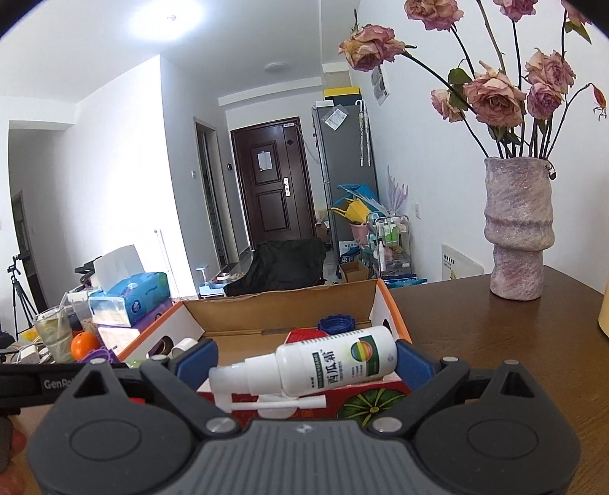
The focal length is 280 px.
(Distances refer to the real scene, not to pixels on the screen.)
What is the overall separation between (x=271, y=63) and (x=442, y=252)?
10.767 feet

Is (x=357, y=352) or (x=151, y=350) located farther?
(x=151, y=350)

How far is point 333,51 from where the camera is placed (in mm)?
2545

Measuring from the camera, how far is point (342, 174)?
9.167 ft

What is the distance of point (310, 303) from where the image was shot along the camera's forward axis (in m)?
0.424

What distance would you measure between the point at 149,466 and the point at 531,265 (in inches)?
20.39

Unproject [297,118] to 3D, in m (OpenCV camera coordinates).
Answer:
(-0.132, -2.538, 4.106)

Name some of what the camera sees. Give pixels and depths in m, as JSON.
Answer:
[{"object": "white spray bottle", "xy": [324, 366], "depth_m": 0.120}]

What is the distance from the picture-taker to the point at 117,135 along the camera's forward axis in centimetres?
221.3

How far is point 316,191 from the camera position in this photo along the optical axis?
4.486 meters

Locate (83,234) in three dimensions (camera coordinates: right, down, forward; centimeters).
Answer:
(-262.1, -47.8, 254.8)

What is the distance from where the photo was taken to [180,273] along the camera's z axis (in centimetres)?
266.6

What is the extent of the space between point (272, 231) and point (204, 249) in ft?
5.761

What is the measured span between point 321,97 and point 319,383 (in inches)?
189.59

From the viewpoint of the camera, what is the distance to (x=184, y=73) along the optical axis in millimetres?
2580

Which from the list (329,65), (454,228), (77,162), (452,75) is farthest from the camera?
(329,65)

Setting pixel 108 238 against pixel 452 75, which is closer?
pixel 452 75

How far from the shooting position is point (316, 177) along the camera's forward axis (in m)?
4.410
